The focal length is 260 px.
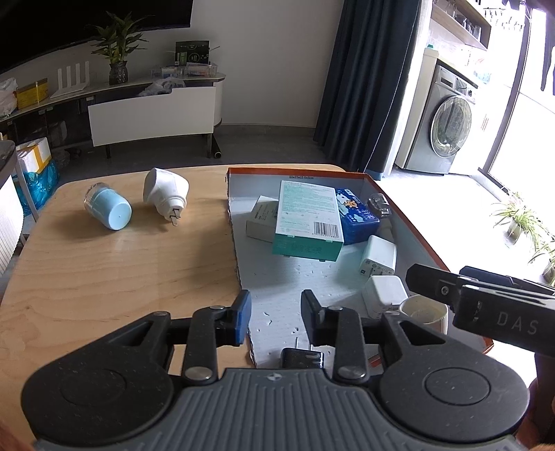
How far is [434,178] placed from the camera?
1648 millimetres

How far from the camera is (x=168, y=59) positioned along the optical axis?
1091mm

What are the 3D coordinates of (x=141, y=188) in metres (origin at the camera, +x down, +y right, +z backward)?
(-0.078, -0.213, -0.367)

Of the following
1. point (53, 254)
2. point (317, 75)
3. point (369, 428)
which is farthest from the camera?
point (317, 75)

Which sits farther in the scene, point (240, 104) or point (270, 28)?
point (240, 104)

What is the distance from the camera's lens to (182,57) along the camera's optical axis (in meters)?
1.08

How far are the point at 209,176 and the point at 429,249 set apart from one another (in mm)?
346

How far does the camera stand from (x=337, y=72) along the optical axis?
1249 millimetres

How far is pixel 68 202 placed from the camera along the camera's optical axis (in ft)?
1.04

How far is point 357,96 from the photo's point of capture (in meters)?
1.14

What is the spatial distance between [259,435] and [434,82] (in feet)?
5.79

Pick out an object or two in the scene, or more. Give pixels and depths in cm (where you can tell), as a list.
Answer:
- white mug [424,313]
- teal-and-white carton [307,222]: 25.8 cm

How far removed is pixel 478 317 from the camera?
0.09 metres

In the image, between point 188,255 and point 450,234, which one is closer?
point 188,255

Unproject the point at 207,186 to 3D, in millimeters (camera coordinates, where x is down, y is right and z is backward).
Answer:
(-79, -106, -387)

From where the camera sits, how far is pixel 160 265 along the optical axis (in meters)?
0.26

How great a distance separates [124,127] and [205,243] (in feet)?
3.22

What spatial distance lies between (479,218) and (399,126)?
895 millimetres
